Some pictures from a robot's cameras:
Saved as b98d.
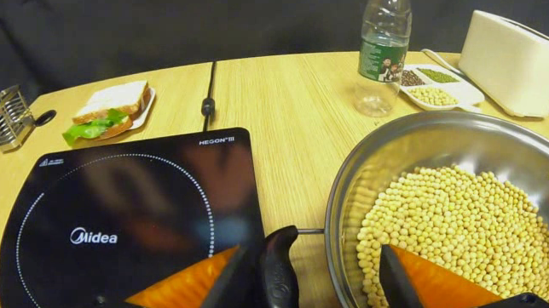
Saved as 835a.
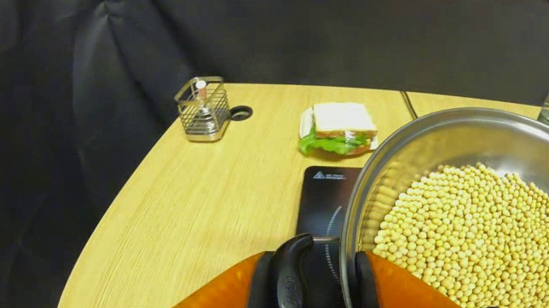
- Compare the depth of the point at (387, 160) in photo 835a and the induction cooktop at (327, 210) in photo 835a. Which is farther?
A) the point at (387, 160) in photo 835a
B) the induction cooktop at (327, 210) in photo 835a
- B
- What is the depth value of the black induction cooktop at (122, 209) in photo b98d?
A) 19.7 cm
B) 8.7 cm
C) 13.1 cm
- A
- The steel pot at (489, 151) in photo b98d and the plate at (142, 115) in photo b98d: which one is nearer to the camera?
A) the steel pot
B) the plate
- A
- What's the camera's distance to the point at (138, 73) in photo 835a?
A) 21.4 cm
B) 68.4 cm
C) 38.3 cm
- B
